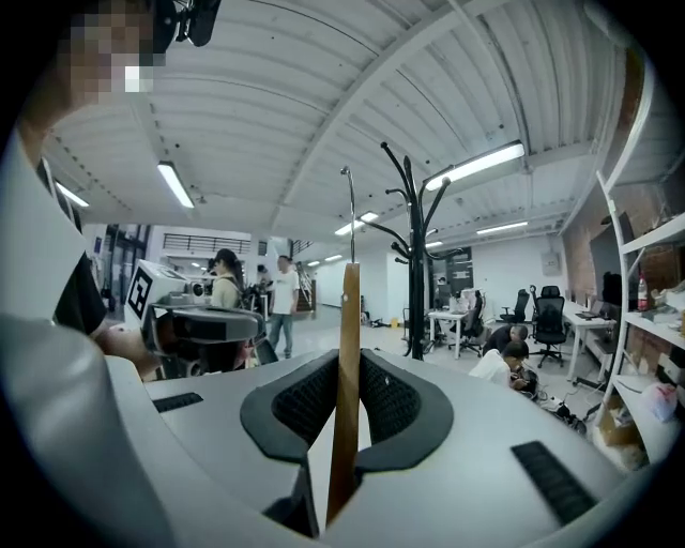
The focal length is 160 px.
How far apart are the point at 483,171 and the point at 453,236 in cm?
263.6

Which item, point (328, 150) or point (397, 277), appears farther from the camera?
point (397, 277)

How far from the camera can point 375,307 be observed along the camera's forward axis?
5.22m

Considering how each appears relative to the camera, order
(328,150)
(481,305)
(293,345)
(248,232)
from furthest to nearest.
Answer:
1. (248,232)
2. (293,345)
3. (481,305)
4. (328,150)

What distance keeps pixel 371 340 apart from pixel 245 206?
13.626 ft

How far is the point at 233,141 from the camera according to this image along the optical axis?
1.35m

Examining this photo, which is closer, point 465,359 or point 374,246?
point 465,359

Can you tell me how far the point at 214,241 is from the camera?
12.799 ft

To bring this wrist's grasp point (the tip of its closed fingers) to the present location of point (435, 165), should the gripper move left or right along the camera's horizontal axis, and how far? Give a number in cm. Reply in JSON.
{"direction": "right", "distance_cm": 117.7}

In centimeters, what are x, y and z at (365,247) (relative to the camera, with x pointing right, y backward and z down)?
(53.1, -547.4, -86.3)

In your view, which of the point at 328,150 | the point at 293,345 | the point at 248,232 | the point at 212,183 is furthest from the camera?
the point at 248,232

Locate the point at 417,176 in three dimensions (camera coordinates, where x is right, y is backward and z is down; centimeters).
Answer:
(102.3, -212.2, -146.3)

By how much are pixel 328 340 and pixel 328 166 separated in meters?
3.54

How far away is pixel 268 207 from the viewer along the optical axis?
3082mm

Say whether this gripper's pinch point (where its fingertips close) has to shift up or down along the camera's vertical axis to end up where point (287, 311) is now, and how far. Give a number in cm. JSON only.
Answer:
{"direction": "down", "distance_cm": 63.3}

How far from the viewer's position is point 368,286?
5387mm

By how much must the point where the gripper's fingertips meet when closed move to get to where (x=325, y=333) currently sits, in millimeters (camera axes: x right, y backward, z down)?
(-666, -4221, 1639)

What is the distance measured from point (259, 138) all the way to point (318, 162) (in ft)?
2.60

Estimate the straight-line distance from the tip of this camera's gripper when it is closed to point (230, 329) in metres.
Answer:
0.12

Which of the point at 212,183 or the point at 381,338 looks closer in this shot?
the point at 212,183

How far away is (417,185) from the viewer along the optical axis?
2353mm

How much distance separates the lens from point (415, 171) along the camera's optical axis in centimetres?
202.2

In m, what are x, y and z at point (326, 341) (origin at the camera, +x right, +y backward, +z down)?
(-0.547, -3.641, 1.641)

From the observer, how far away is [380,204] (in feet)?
10.04

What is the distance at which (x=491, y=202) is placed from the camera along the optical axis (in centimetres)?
249.2

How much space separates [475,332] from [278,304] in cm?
352.9

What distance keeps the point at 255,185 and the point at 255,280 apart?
231.6cm
